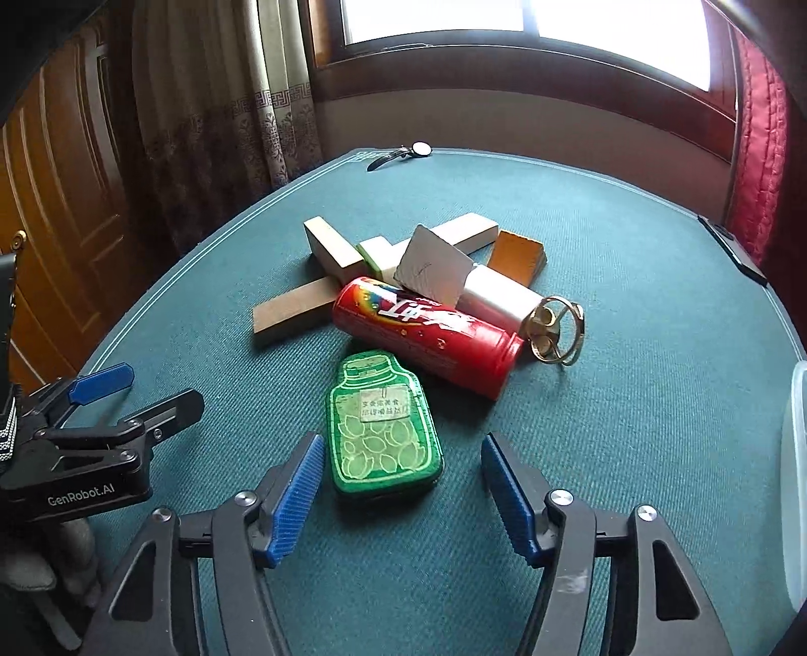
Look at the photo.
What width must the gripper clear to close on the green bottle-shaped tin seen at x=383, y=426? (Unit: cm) 4.2 centimetres
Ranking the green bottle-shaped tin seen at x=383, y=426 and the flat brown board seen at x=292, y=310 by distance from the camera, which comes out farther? The flat brown board
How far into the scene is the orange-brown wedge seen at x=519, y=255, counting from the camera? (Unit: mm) 181 millimetres
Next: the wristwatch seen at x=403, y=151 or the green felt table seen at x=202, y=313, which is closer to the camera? The green felt table
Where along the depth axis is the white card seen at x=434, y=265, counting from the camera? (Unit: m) 0.145 metres
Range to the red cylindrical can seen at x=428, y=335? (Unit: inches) 5.3 inches
